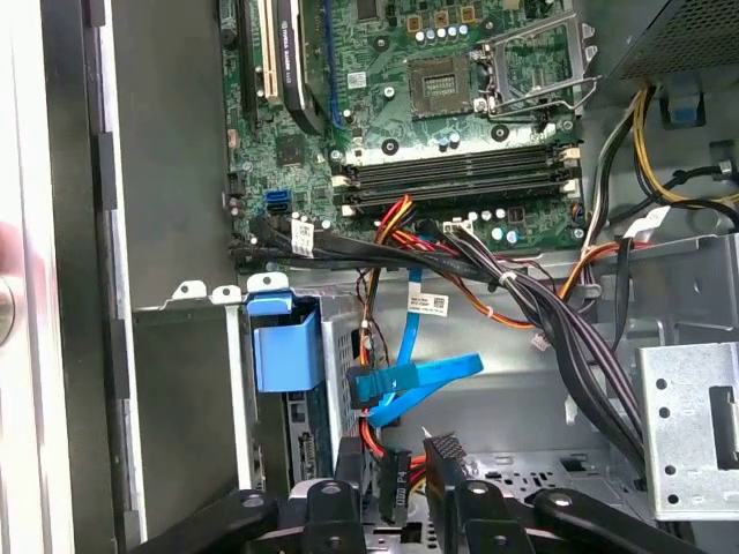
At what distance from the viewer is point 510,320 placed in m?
0.303

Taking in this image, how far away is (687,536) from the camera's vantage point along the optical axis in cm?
17.3

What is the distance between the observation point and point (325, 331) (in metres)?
0.191

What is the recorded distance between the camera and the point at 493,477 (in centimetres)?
30.0

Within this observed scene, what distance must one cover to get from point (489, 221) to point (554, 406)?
0.136 meters

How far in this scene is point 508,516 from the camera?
0.330 ft

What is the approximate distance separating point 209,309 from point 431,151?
0.182m

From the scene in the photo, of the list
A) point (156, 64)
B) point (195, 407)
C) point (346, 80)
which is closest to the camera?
point (156, 64)

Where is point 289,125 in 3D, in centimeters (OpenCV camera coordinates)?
(-5.6, -11.4, 33.1)

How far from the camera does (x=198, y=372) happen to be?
0.909 feet

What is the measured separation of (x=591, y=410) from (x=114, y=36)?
261 mm

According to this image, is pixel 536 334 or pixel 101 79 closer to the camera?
pixel 101 79

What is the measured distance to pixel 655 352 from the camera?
159 millimetres

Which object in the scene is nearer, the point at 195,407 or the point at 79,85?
the point at 79,85

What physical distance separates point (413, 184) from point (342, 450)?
208 mm

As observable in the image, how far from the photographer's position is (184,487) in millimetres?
241

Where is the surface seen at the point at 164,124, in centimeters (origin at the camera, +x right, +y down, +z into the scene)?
(-11.0, -8.6, 24.8)

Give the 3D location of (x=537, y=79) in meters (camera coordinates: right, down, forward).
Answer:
(0.114, -0.136, 0.304)

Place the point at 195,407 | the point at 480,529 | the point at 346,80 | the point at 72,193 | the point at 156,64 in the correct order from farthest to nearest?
the point at 346,80
the point at 195,407
the point at 156,64
the point at 72,193
the point at 480,529

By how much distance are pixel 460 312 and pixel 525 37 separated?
0.187 meters

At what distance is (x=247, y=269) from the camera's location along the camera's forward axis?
0.332 m

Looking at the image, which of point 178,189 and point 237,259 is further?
point 237,259

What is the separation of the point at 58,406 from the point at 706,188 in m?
0.512
